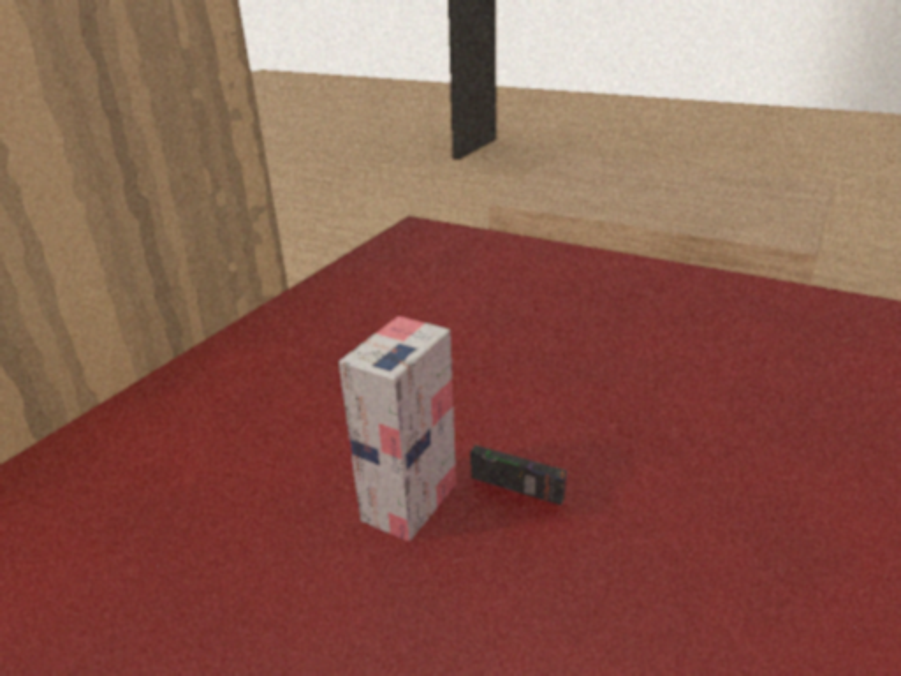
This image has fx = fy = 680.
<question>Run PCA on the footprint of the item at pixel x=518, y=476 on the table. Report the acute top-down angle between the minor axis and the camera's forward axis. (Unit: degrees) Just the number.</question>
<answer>26</answer>
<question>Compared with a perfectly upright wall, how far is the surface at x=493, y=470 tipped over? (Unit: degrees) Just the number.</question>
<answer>0</answer>
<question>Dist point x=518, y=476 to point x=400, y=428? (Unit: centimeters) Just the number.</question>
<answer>9.2</answer>
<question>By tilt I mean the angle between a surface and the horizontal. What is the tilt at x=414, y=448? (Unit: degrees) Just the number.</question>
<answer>90</answer>
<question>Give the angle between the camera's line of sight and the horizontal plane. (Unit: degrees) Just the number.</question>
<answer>31</answer>
